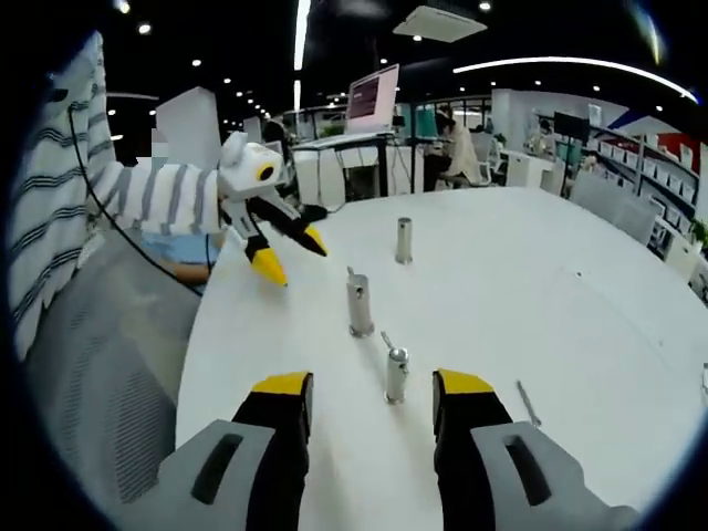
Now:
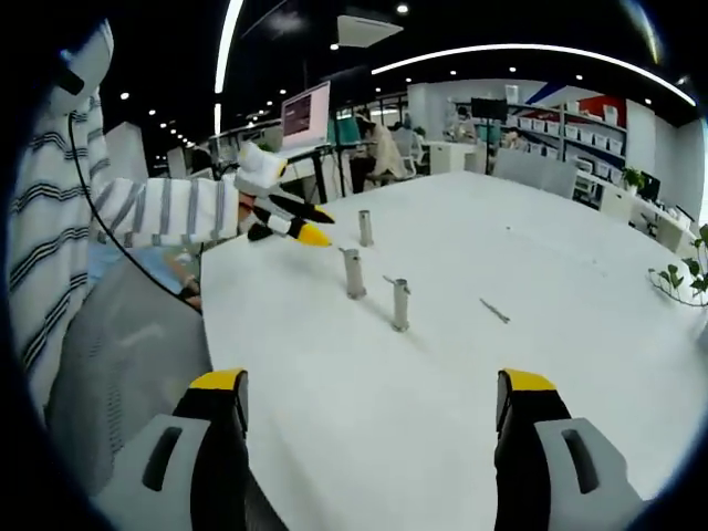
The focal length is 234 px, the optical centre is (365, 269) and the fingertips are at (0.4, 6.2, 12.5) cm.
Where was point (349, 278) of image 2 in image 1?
[351, 311]
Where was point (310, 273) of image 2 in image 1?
[321, 286]
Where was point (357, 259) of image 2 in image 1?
[362, 291]
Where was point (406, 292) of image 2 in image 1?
[403, 369]
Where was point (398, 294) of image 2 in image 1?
[393, 367]
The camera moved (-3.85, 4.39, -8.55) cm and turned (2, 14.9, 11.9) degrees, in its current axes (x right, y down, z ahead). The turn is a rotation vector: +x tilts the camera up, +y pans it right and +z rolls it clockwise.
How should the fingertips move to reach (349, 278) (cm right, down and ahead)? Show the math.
Match in image 1: (351, 311)
Lens distortion: small
Corrected for the turn = (351, 311) rotated by (-2, -14.9, -11.9) degrees = (298, 330)
Disparity in y = 330 - 278 = 52 px
Pixels from centre = 330 - 269 = 61 px
Depth = (focal length × move down - pixels from centre × move ahead) / disparity = (234 × 4.39 - 61 × (-8.55)) / 52 = (1027.26 - (-521.55)) / 52 = 1548.81 / 52 = 29.8 cm
Right of the camera ≈ -2.2 cm
Down from the camera ≈ 1.1 cm
Offset = (right, down, depth) - fingertips = (-2.2, 1.1, 29.8) - (0.4, 6.2, 12.5) = (-2.6, -5.1, 17.3) cm
Would the fingertips close on that exact spot? no
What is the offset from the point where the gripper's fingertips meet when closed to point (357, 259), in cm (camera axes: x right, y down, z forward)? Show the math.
Match in image 1: (362, 291)
Lens distortion: small
Corrected for the turn = (362, 291) rotated by (-2, -14.9, -11.9) degrees = (306, 307)
Disparity in x = 306 - 357 = -51 px
Pixels from centre = 306 - 365 = -59 px
Depth = (focal length × move right - pixels from centre × move ahead) / disparity = (234 × (-3.85) - (-59) × (-8.55)) / (-51) = (-900.9 - 504.45) / (-51) = -1405.35 / (-51) = 27.6 cm
Right of the camera = (x - centre x) × depth / focal length = (357 - 365) × 27.6 / 234 = -0.9 cm
Down from the camera = (y - centre y) × depth / focal length = (259 - 269) × 27.6 / 234 = -1.2 cm
Offset = (right, down, depth) - fingertips = (-0.9, -1.2, 27.6) - (0.4, 6.2, 12.5) = (-1.3, -7.4, 15.1) cm
Would the fingertips close on that exact spot? no
